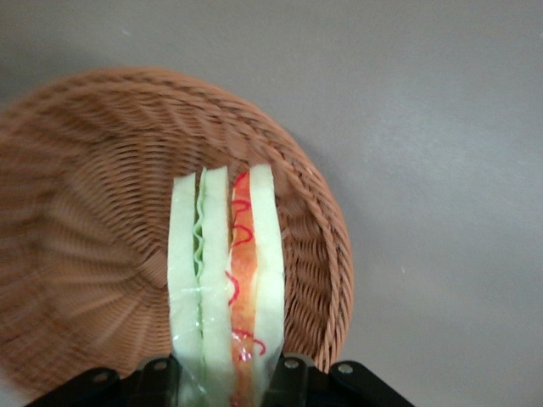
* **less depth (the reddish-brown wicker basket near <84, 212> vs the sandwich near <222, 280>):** The sandwich.
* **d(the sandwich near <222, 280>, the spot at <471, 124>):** 211 millimetres.
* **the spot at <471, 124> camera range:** 234 millimetres.
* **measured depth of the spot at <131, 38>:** 233 millimetres.
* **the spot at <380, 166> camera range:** 244 millimetres.
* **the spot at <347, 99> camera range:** 234 millimetres.
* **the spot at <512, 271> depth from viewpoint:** 256 millimetres.
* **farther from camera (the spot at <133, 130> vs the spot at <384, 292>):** The spot at <384, 292>.
